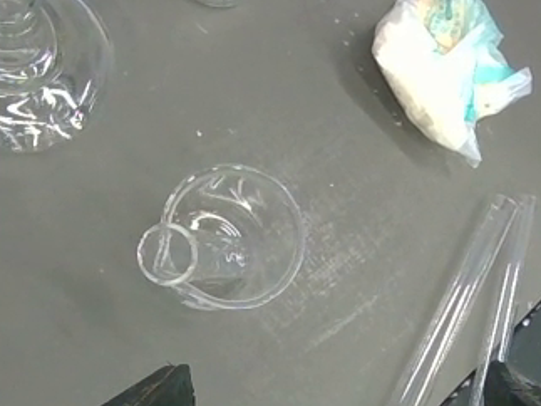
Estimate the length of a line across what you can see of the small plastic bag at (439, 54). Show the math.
True size ≈ 8.2 cm
Opposite edges: (389, 13), (503, 106)
Size in the image = sqrt((503 - 389)^2 + (106 - 13)^2) = 147 px
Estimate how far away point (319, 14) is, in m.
0.353
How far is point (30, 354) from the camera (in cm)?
29.1
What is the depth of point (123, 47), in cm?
31.5
